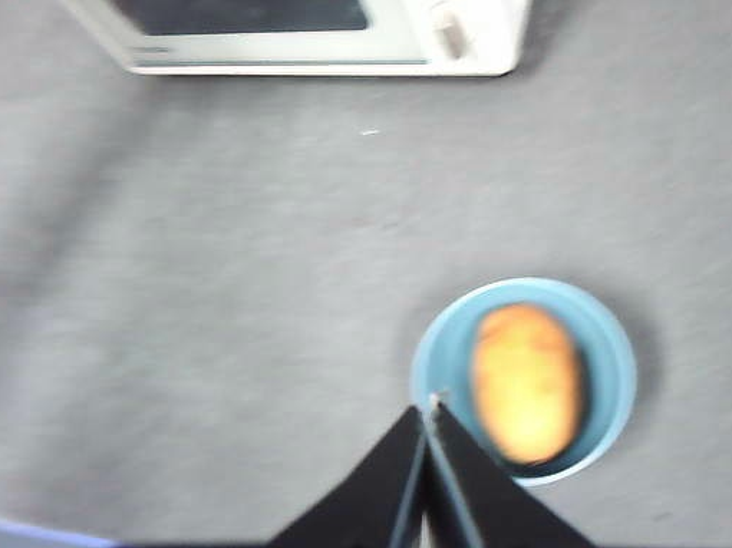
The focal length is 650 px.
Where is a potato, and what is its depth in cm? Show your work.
Position in the image: (527, 372)
Endpoints: (528, 304), (528, 464)
Size in the image = 464 − 304 = 160 px
Real size ≈ 9.0 cm
Distance from the camera = focal length × real size / size in the image = 650 × 9.0 / 160 = 36.6 cm
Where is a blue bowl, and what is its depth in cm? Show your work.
Position in the image: (441, 362)
Endpoints: (446, 307), (618, 435)
Size in the image = √((618 − 446)² + (435 − 307)²) = 214 px
Real size ≈ 12.1 cm
Distance from the camera = focal length × real size / size in the image = 650 × 12.1 / 214 = 36.8 cm
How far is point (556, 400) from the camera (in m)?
0.348
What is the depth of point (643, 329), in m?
0.410
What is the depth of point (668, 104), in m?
0.471
